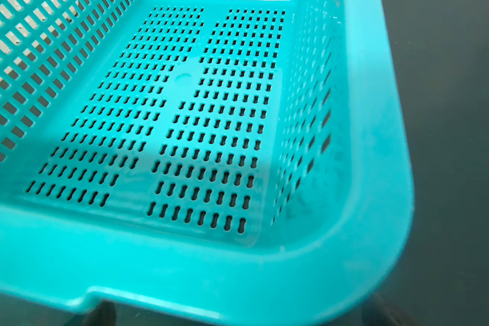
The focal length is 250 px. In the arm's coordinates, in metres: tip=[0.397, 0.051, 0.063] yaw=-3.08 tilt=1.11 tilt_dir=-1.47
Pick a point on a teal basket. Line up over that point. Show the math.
Teal basket: pixel (140, 267)
Spot straight below the gripper: (233, 306)
Offset right in the picture ~ -0.016 m
Offset up in the picture ~ -0.001 m
Picture right, in the arm's axes = (cos(yaw), sin(yaw)) = (cos(-3.08), sin(-3.08)) = (-0.998, -0.062)
Picture up, in the arm's axes = (-sin(yaw), cos(yaw)) = (0.062, -0.998)
Move = offset right * picture right + offset up * picture up = -0.016 * (-0.998, -0.062) + (-0.001) * (0.062, -0.998) = (0.016, 0.002) m
New position = tip + move = (0.397, 0.051) + (0.016, 0.002) = (0.413, 0.053) m
Length of the move = sqrt(0.016**2 + 0.002**2) = 0.016 m
Lined up before moving (within 0.02 m)? 0.016 < 0.02, so yes
